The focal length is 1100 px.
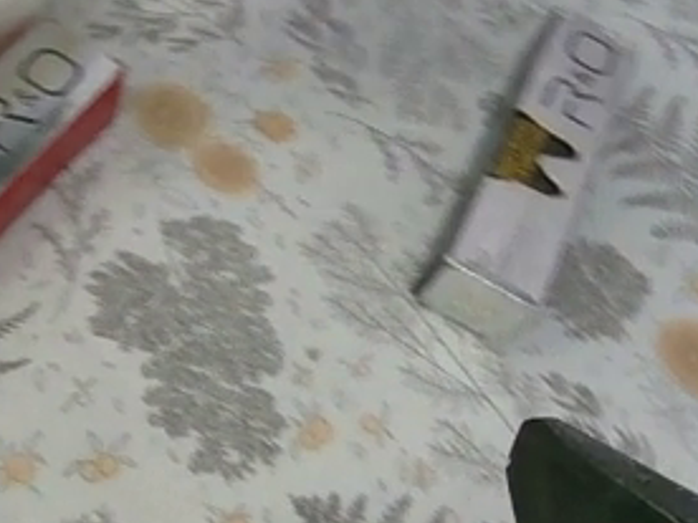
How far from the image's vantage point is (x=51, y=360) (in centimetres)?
47.0

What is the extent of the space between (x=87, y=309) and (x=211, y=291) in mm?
59

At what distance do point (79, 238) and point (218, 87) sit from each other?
0.389 ft

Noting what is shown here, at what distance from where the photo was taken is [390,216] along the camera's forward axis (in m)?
0.559

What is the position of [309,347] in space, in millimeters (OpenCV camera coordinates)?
(-20, 40, 509)

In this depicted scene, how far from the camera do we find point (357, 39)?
0.611 metres

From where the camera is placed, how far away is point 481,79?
622 millimetres

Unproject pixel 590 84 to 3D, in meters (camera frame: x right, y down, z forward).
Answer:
(0.120, -0.089, 0.581)

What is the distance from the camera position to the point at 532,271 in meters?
0.513

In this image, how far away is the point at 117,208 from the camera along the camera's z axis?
1.697 ft

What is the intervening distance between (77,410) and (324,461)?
0.111 m

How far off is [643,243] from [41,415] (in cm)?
32.5

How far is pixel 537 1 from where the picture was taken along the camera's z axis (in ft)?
2.179

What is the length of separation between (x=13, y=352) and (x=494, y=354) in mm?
226

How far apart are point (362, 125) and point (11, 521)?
0.900ft

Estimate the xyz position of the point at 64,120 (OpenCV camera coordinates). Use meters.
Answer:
(-0.129, -0.064, 0.484)

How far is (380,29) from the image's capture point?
0.620 m

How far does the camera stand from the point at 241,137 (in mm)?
557
